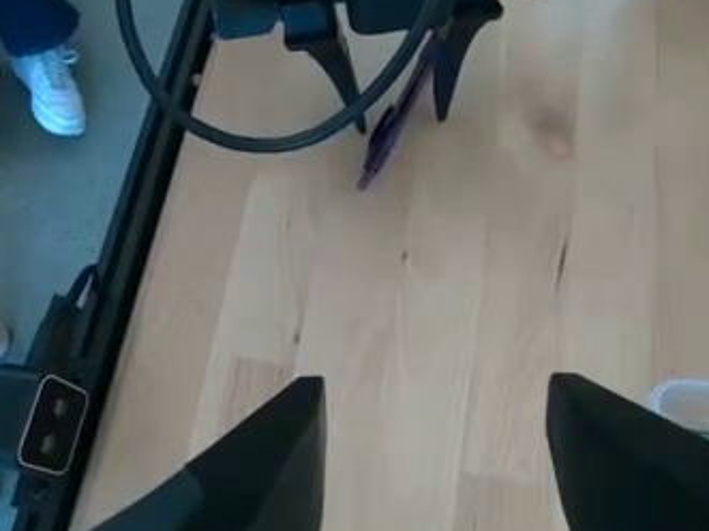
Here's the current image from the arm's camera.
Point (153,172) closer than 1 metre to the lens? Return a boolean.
true

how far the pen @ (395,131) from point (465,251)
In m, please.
Best guess: 0.090 metres.

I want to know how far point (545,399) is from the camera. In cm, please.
Roughly 36.3 centimetres from the viewpoint.

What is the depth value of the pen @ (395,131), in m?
Estimated at 0.431 metres.

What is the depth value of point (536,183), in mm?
Point (536,183) sits about 413 millimetres away.

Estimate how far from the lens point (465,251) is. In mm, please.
It's roughly 399 millimetres from the lens.

